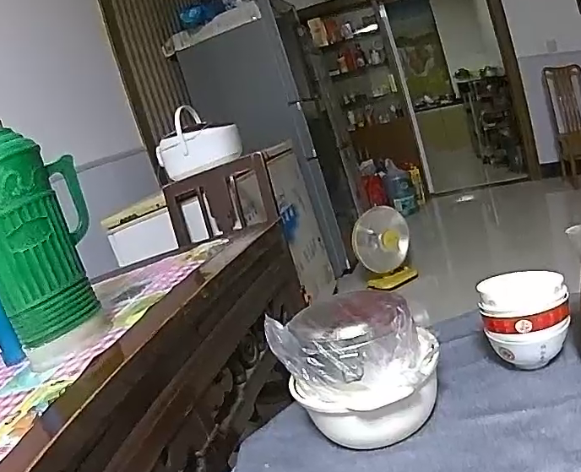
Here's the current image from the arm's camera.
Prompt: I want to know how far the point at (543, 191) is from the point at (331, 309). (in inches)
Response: 153.4 in

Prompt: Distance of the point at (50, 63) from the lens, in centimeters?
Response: 200.8 cm

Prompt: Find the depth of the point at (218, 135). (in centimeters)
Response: 194.5 cm

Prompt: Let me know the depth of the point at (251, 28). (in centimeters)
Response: 286.9 cm

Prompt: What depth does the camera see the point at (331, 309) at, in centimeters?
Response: 58.1 cm

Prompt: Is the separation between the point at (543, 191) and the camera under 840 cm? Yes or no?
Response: yes

